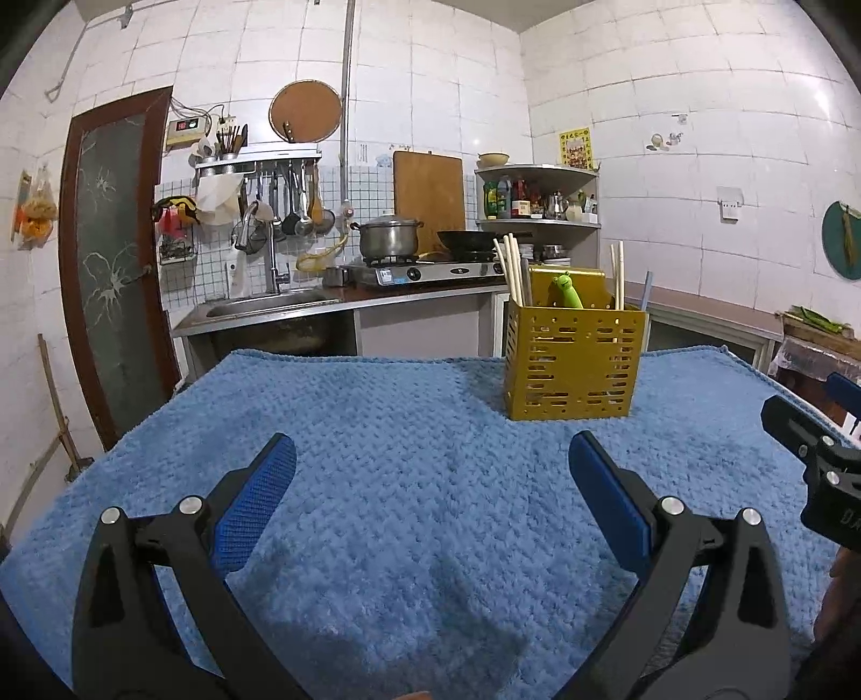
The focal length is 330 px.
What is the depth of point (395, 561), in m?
0.184
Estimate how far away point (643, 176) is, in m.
1.369
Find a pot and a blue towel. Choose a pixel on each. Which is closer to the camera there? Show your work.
Pot: at (389, 237), depth ≈ 125.8 cm
Blue towel: at (404, 441), depth ≈ 32.3 cm
Compare the depths: 32.3 < 125.8
Closer: blue towel
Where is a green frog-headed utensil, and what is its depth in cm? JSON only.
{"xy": [565, 291], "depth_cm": 36.7}
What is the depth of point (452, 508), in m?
0.233
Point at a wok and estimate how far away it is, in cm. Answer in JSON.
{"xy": [468, 239], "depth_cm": 145.4}
